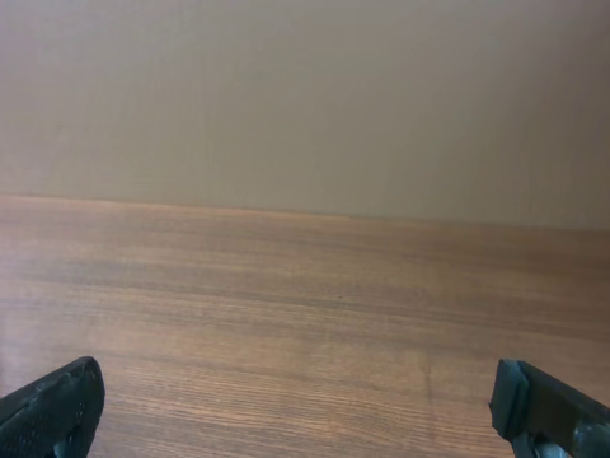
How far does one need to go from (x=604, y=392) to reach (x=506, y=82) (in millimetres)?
372

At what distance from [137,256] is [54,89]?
302mm

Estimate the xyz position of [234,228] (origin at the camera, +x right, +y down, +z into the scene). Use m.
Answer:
(-0.099, -0.001, 0.580)

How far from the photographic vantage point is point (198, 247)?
1.734 ft

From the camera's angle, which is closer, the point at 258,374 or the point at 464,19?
the point at 258,374

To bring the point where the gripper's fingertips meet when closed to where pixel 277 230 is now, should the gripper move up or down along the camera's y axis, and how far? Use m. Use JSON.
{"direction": "up", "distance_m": 0.032}

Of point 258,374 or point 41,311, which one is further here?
point 41,311

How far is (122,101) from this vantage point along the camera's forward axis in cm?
59.3

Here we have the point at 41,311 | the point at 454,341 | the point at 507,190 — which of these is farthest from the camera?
the point at 507,190

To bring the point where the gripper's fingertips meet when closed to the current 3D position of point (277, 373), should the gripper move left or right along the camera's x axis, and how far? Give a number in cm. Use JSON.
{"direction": "left", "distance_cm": 2.2}

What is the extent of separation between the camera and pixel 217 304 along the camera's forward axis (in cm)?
42.0

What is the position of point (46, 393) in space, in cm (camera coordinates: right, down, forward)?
(-4.7, 3.0, 7.4)

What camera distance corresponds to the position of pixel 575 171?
22.00 inches

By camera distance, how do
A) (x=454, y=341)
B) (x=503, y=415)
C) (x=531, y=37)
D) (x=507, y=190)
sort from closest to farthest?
(x=503, y=415)
(x=454, y=341)
(x=531, y=37)
(x=507, y=190)

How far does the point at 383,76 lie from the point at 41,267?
1.576 feet

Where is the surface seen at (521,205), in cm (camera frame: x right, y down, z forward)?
(31.1, -3.4, 59.0)

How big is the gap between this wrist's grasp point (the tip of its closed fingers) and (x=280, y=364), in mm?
265

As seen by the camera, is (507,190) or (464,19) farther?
(507,190)

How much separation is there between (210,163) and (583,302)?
507 mm

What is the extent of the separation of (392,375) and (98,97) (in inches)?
21.62

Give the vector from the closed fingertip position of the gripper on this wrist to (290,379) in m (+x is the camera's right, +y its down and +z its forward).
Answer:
(-0.012, 0.087, 0.237)

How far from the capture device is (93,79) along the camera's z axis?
23.00 inches

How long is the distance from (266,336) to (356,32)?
0.385 m

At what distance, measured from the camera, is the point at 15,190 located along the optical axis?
26.96 inches

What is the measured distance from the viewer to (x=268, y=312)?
41.0 cm

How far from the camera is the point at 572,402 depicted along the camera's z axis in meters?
0.072

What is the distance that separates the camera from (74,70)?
22.91 inches
